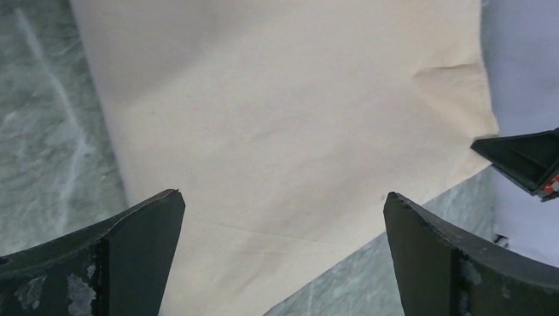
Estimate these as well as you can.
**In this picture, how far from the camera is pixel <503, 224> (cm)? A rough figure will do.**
approximately 77 cm

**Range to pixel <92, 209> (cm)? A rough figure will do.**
approximately 28 cm

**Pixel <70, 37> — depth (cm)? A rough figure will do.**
approximately 26 cm

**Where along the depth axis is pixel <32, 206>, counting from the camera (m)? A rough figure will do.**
approximately 0.26 m

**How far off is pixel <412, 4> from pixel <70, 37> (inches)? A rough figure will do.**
approximately 12 in

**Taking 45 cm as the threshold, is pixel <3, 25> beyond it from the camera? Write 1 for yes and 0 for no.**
0

